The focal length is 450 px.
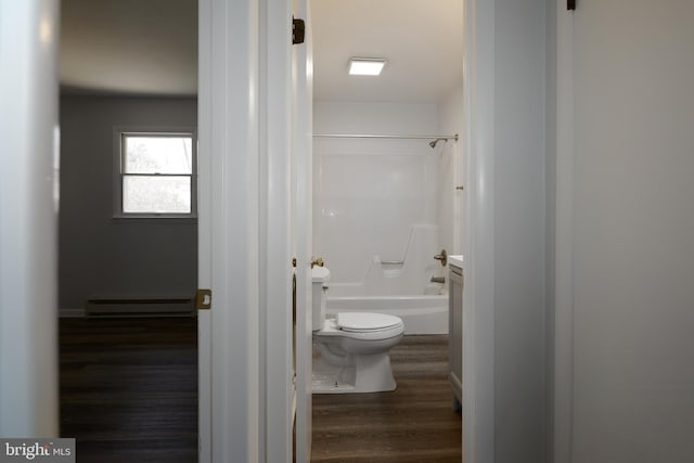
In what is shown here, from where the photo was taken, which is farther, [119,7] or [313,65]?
[313,65]

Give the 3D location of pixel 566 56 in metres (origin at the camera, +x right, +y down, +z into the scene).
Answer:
(0.67, -0.53, 1.36)

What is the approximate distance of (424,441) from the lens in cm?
222

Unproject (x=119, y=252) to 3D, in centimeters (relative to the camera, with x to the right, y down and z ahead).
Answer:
(-267, 24, 527)

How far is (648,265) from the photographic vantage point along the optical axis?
3.49 feet

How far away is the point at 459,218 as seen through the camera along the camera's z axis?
439cm

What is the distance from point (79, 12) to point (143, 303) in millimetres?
3159

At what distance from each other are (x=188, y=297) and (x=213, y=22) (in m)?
4.43

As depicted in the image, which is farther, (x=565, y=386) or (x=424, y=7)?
(x=424, y=7)

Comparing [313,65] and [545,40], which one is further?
[313,65]

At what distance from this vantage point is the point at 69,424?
252 centimetres

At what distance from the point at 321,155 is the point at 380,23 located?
2009 millimetres

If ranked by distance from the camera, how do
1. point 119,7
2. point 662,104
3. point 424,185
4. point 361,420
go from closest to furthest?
point 662,104 → point 361,420 → point 119,7 → point 424,185

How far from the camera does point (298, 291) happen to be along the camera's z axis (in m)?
1.62

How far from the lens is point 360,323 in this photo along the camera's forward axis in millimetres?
2865

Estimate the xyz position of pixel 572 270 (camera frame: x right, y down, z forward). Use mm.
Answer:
(683, 119, 1362)

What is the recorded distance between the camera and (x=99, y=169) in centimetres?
520

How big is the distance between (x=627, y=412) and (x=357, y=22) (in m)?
2.69

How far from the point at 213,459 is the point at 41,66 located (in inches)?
50.7

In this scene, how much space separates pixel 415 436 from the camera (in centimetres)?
228

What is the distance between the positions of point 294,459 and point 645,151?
4.93 feet

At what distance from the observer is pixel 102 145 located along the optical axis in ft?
17.0

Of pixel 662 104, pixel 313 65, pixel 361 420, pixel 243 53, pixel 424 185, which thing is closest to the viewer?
pixel 662 104
